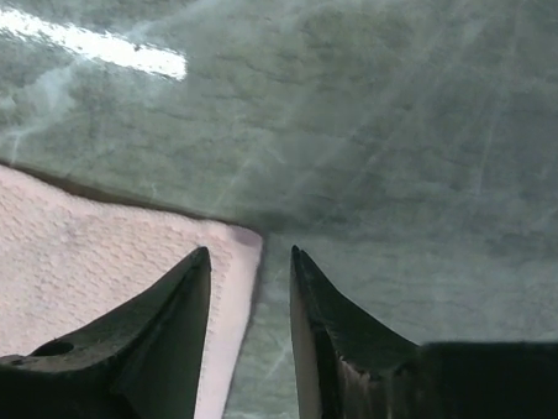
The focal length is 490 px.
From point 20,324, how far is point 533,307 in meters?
0.207

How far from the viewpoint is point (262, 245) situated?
16.8 centimetres

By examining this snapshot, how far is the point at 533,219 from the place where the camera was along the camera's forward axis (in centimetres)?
14.9

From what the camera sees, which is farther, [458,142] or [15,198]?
[15,198]

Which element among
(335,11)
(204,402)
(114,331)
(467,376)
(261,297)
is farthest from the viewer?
(204,402)

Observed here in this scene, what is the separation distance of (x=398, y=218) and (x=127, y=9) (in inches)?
3.94

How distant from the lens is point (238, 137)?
0.145m

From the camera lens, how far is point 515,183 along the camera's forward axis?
143mm

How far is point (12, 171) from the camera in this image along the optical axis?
0.163 metres

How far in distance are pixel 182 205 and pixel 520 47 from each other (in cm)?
10.9

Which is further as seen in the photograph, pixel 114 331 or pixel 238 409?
pixel 238 409

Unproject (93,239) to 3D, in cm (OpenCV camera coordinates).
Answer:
(-6.8, 1.1, 17.6)

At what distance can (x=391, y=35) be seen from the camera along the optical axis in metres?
0.123

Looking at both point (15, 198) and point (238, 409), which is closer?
point (15, 198)

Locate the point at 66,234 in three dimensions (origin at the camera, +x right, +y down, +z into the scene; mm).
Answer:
(-79, 9, 176)

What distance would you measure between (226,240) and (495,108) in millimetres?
93

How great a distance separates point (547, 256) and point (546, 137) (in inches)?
1.69

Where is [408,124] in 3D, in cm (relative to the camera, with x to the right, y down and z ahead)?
(3.6, -2.4, 13.6)

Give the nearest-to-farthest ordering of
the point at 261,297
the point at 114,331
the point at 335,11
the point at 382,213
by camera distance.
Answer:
the point at 114,331 < the point at 335,11 < the point at 382,213 < the point at 261,297

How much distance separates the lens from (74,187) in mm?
164

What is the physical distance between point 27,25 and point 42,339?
142 mm

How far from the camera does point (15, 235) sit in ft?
0.588

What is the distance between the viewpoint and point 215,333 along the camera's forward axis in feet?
0.649
